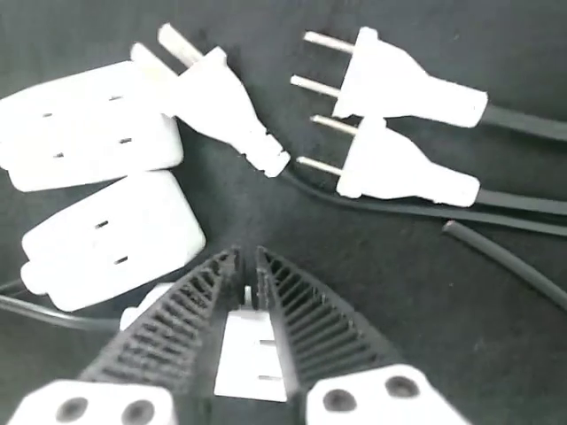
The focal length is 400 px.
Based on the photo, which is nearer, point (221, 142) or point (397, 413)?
point (397, 413)

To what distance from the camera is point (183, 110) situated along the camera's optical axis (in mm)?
121

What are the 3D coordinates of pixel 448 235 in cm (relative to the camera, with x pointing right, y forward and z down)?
(5.4, 12.8, 0.9)

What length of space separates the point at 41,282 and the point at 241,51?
0.099m

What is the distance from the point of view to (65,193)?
0.145 meters

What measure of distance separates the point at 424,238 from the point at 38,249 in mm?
124

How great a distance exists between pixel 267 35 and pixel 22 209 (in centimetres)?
10.8

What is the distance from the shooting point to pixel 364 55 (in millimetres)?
114

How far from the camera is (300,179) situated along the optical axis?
0.428 ft

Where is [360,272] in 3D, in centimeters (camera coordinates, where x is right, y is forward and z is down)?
(2.7, 13.4, 2.2)

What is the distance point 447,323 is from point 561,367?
0.129ft

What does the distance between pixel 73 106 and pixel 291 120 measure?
0.066 meters

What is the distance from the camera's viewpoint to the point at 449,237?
128 mm

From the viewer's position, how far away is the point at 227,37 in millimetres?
128

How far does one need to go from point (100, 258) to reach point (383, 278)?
9.1 cm

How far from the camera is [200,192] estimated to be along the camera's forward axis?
13.7 cm

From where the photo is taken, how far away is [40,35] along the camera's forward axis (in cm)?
13.6

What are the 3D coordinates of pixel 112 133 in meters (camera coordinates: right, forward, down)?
(-0.050, 0.121, -0.022)

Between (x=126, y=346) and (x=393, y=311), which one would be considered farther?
(x=393, y=311)

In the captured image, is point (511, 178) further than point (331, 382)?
Yes

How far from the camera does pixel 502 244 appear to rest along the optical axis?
0.415ft
